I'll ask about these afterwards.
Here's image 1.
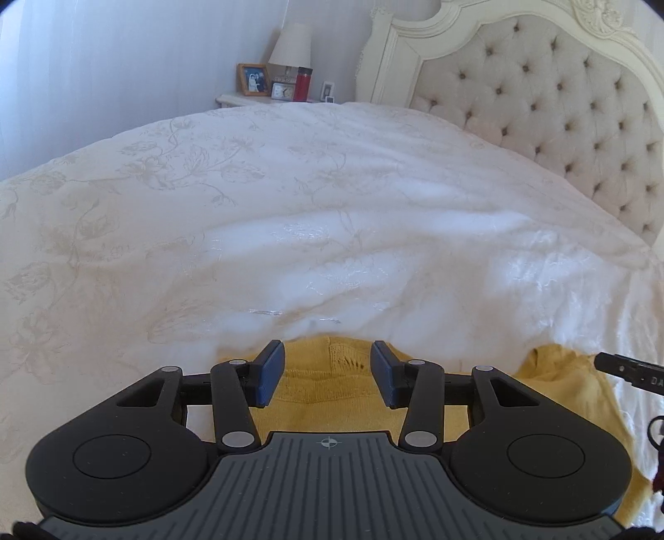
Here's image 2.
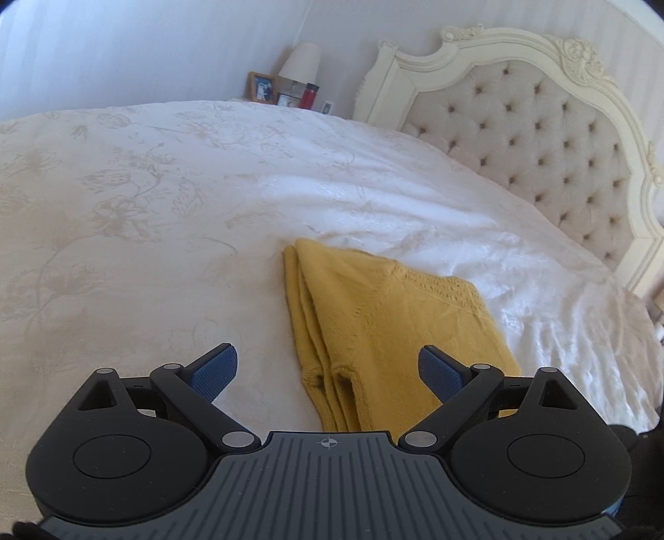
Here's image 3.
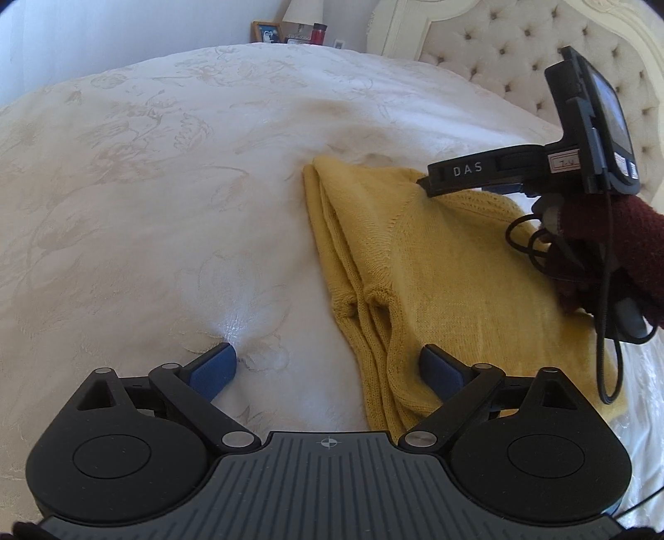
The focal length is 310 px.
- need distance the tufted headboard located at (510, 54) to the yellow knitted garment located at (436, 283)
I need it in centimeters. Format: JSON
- {"estimate_cm": 136}
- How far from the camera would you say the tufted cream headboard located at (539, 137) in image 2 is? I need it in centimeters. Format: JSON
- {"estimate_cm": 103}
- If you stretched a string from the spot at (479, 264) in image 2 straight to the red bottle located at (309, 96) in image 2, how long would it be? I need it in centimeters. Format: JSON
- {"estimate_cm": 115}
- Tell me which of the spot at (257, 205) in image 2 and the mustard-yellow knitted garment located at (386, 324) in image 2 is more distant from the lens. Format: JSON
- {"estimate": "spot at (257, 205) in image 2"}
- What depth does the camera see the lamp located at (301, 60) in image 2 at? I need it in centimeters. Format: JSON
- {"estimate_cm": 130}
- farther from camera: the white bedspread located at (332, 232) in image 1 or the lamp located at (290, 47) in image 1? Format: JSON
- {"estimate": "lamp"}
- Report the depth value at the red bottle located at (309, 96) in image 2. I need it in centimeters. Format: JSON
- {"estimate_cm": 122}
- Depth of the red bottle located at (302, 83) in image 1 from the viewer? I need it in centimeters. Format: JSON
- {"estimate_cm": 108}
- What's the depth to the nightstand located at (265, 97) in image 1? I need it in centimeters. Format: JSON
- {"estimate_cm": 125}
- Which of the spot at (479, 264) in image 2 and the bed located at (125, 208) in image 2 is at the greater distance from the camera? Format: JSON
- {"estimate": "spot at (479, 264) in image 2"}
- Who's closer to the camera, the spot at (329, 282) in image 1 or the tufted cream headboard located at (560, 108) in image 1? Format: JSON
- {"estimate": "spot at (329, 282) in image 1"}
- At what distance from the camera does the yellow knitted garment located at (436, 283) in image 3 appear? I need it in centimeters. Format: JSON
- {"estimate_cm": 16}
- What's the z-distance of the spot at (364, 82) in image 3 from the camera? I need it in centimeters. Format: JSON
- {"estimate_cm": 50}
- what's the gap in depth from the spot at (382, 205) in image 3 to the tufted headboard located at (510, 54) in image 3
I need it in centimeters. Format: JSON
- {"estimate_cm": 68}
